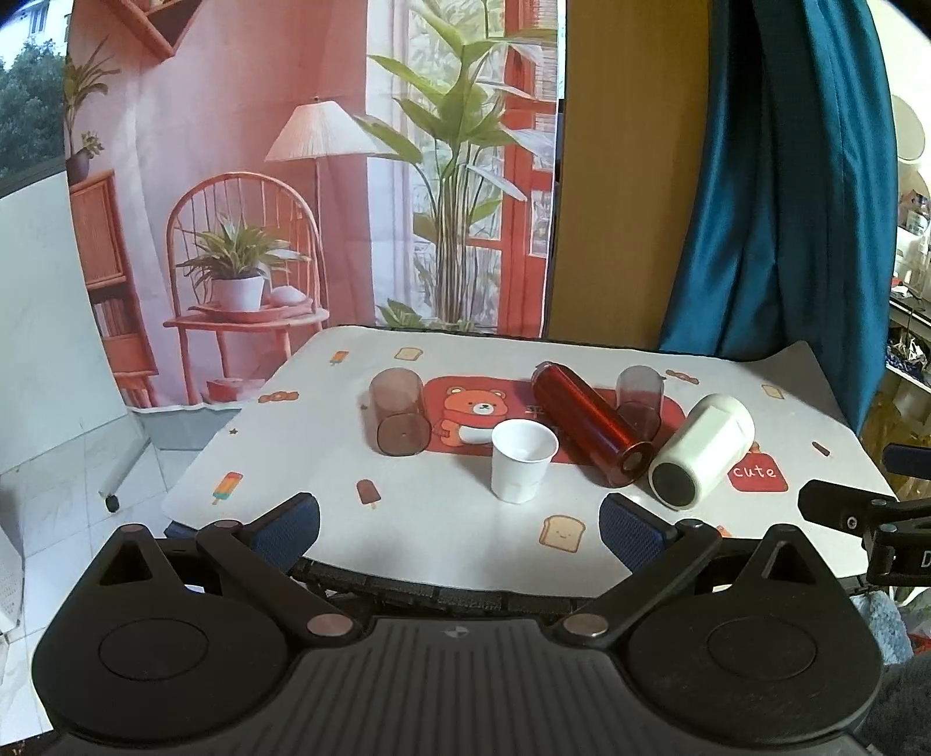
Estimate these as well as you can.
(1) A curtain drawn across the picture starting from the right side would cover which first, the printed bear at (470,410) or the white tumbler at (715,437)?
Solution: The white tumbler.
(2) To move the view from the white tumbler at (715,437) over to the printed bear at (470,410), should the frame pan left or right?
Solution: Left.
